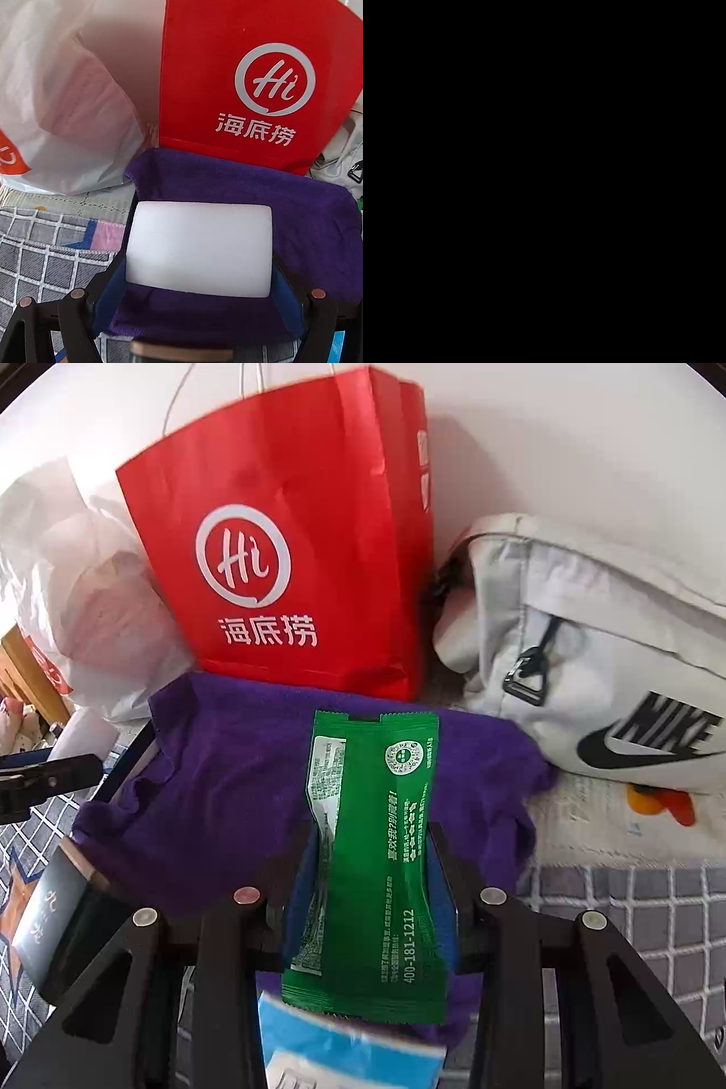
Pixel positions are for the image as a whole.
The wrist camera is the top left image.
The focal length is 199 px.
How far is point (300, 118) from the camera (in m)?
0.19
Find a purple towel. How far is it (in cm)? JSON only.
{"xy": [313, 222], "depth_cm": 26.6}
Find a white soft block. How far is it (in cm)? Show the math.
Location: (200, 247)
Endpoints: (197, 293), (202, 202)
Size in the image = sqrt((202 - 197)**2 + (293 - 202)**2) = 91 px
Actual size ~ 4.8 cm
Depth = focal length * actual size / size in the image = 199 * 4.8 / 91 = 10.5 cm
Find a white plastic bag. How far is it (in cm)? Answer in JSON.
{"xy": [39, 105], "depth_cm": 9.4}
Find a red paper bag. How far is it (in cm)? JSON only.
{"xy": [262, 83], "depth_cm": 16.3}
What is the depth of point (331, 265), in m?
0.23
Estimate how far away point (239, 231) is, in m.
0.10
